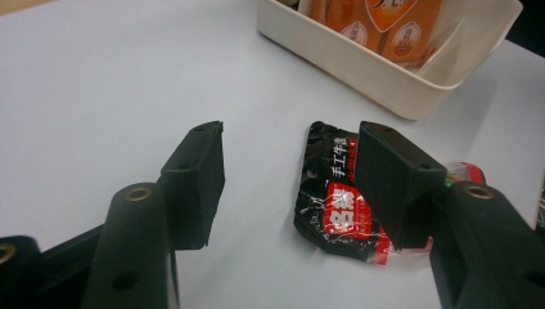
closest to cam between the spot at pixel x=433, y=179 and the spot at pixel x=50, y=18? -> the spot at pixel x=433, y=179
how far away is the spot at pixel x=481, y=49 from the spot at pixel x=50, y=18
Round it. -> about 44 centimetres
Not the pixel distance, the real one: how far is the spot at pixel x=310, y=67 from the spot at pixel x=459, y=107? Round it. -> about 17 centimetres
